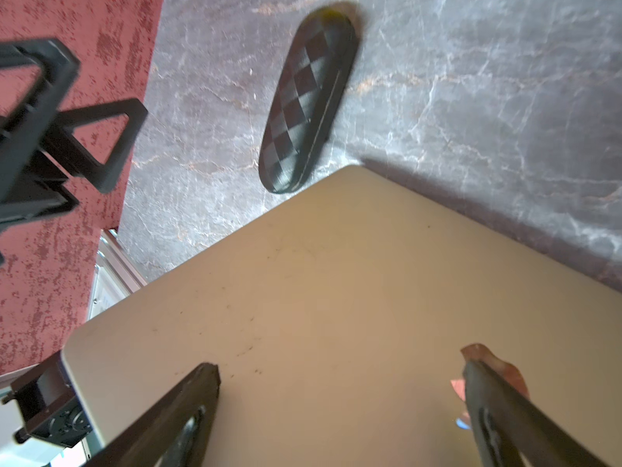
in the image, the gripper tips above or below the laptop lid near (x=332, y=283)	Below.
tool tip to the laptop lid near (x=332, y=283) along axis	5.6 centimetres.
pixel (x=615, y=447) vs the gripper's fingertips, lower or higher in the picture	Lower.
